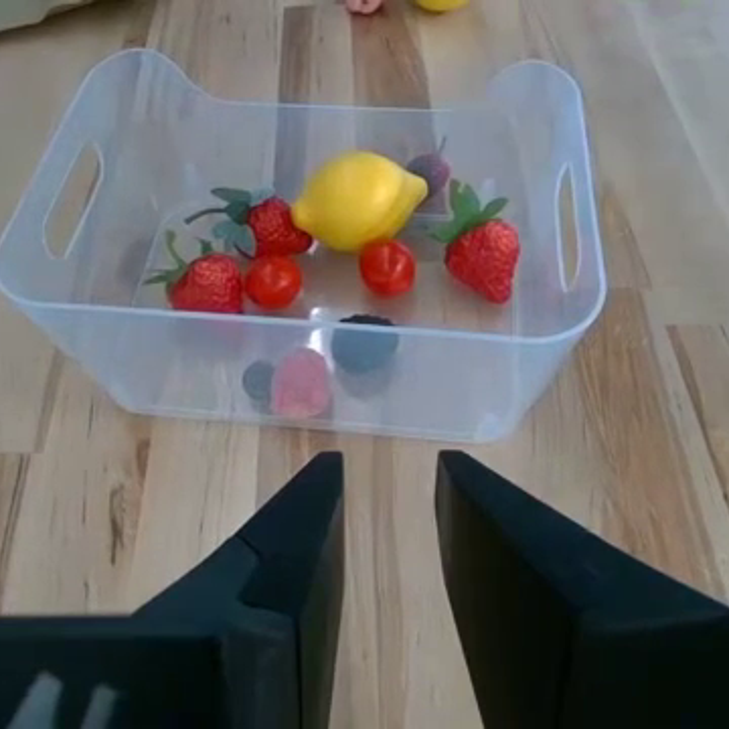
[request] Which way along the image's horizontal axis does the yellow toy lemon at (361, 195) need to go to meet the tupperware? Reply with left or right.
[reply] left
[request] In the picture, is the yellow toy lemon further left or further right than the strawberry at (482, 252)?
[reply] left
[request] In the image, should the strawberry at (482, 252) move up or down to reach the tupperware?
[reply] up
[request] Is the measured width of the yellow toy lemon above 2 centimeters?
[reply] yes
